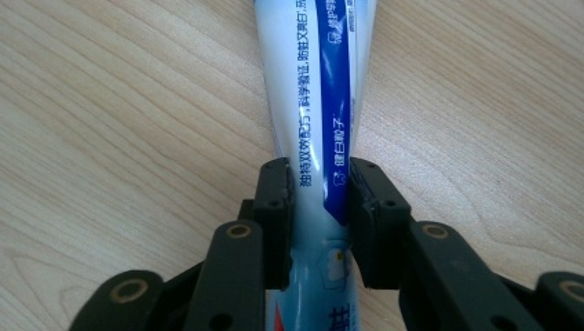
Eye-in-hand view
Query: Please compare the toothpaste tube near 313,104 and the spot at 435,32 and say which is nearer to the camera.
Result: the toothpaste tube near 313,104
Query: Which one is less deep in the scene, the spot at 226,185 or the spot at 413,251?
Result: the spot at 413,251
Query: Camera distance of the spot at 570,189? [centimetres] No need to be exact.
Result: ~13cm
Query: Measure the toothpaste tube near 313,104 to the spot at 413,251, straight line. [centimetres] No need to be exact.
Result: ~5cm
Query: What's the depth of the spot at 39,18 in this frame? [centimetres] No need to be exact.
Result: ~14cm
Query: Compare the depth of the spot at 26,279 and the spot at 303,261; which is closer to the camera?
Result: the spot at 303,261
